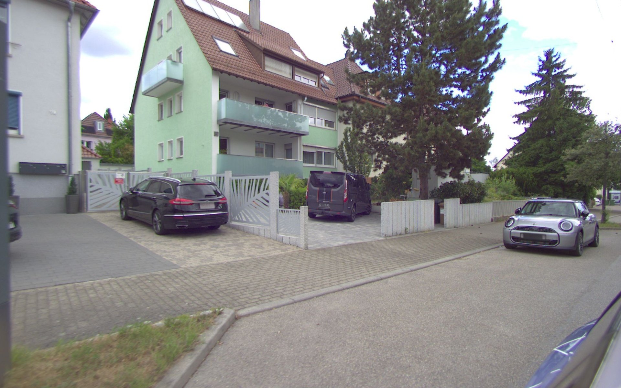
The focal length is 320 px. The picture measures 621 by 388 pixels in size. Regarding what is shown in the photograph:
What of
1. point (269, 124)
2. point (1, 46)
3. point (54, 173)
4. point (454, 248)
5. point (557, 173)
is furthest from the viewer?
point (557, 173)

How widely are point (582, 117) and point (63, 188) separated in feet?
145

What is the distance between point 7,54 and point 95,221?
29.1 feet

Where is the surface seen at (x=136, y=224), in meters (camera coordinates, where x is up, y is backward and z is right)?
(-1.01, -9.87, -5.21)

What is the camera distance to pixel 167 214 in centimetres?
823

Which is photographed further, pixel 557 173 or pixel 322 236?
pixel 557 173

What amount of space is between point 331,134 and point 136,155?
1531 centimetres

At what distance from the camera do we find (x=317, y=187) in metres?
12.9

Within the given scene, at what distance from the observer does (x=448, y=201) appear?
13005mm

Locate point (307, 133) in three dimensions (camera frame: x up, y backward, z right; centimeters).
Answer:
(350, -2047, 9)

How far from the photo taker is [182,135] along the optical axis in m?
19.3

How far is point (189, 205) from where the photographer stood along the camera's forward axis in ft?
27.0

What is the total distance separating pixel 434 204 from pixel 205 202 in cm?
839

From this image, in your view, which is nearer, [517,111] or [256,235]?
[256,235]

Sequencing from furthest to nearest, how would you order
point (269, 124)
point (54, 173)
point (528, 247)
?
point (269, 124)
point (54, 173)
point (528, 247)

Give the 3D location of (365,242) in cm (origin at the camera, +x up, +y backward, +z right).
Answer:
(-138, -886, 163)

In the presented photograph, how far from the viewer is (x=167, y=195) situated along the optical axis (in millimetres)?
8391

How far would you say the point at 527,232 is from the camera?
8534mm

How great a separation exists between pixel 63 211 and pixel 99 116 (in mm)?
43016

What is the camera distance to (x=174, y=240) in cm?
793

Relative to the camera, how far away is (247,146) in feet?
65.8

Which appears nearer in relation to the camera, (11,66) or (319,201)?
(11,66)

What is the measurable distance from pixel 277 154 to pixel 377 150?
27.9 ft
